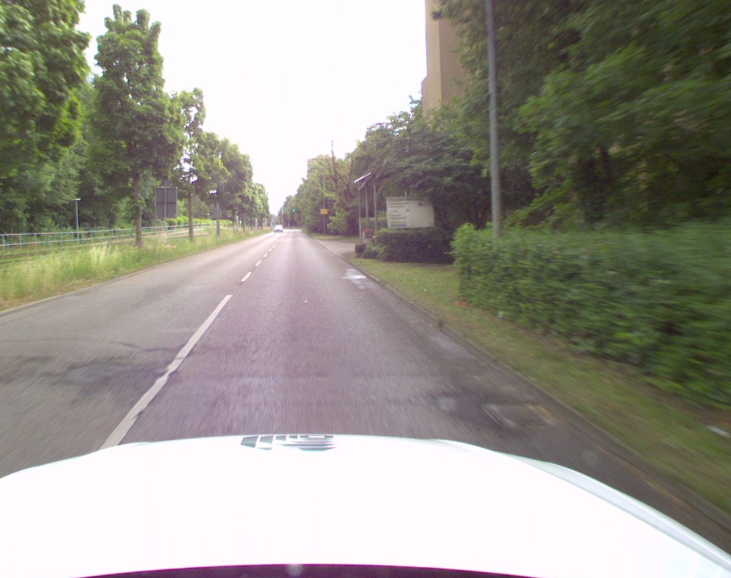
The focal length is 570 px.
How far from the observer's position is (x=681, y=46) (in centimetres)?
722

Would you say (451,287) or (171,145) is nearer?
(451,287)

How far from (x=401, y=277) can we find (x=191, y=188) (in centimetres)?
2446

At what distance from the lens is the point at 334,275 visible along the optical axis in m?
17.2

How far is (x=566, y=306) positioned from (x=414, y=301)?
3.91 m

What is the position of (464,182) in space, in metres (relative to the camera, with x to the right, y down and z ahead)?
(3.07, -3.45, 18.79)

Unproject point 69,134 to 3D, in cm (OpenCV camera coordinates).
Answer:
(-750, -381, 1308)

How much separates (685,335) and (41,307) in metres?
10.2

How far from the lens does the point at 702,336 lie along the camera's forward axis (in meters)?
4.77

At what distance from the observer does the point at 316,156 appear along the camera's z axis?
54.4m

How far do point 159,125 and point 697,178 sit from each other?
19212mm

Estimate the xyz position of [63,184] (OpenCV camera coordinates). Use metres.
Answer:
(-23.83, -7.98, 41.04)

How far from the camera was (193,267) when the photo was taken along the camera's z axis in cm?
2071

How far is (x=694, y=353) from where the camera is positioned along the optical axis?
5101 mm

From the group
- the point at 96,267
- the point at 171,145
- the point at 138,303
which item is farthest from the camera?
the point at 171,145

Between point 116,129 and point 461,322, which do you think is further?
point 116,129

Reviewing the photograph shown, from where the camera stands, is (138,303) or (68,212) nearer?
(138,303)

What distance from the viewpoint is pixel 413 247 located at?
20.6m

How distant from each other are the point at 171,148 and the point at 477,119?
17.2 m

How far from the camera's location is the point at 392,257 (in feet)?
68.4

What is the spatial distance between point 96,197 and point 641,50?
55057 millimetres

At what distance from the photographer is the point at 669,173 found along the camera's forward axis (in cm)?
1162

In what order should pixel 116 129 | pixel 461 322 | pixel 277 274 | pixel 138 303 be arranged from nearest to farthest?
1. pixel 461 322
2. pixel 138 303
3. pixel 277 274
4. pixel 116 129
